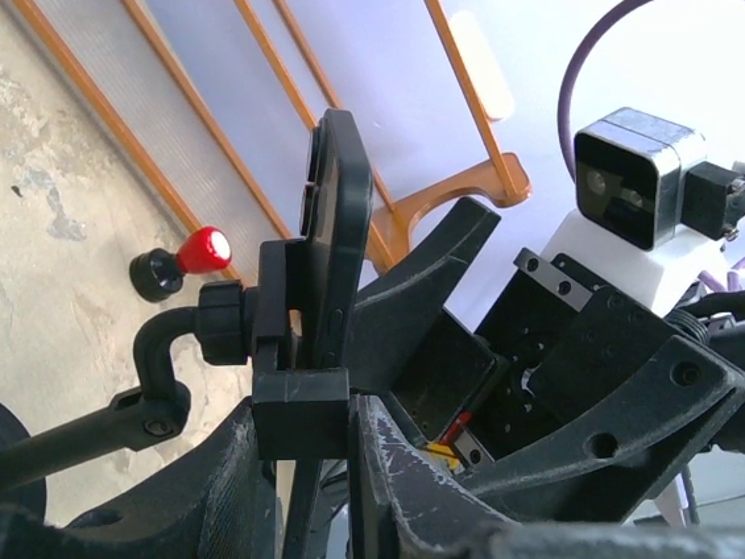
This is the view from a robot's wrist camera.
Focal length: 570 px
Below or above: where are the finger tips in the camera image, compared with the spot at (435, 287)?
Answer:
below
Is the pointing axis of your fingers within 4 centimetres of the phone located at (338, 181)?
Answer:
nope
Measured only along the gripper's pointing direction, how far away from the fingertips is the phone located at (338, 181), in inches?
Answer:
approx. 0.6 inches
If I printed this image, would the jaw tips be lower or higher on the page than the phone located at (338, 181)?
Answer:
lower
